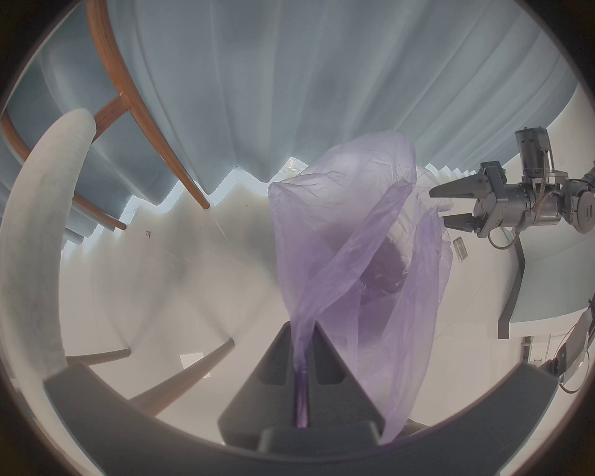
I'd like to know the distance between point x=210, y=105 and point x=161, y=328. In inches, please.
24.4 inches
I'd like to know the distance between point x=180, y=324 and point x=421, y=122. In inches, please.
43.2 inches
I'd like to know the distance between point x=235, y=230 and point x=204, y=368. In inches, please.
15.0 inches
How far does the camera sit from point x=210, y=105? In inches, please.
10.2 inches
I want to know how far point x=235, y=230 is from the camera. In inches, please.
19.3 inches
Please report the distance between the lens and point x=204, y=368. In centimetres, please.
20.7 centimetres
